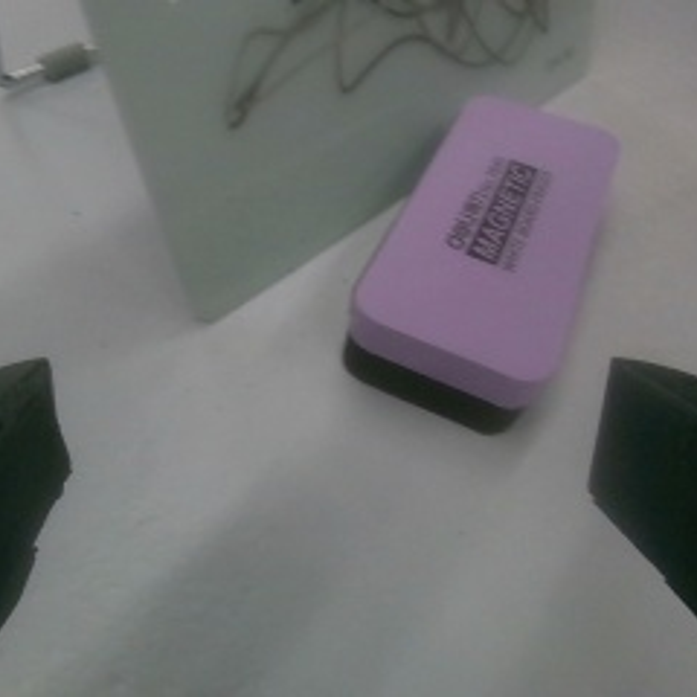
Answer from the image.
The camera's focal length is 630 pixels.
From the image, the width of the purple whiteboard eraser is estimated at 2.0 inches.
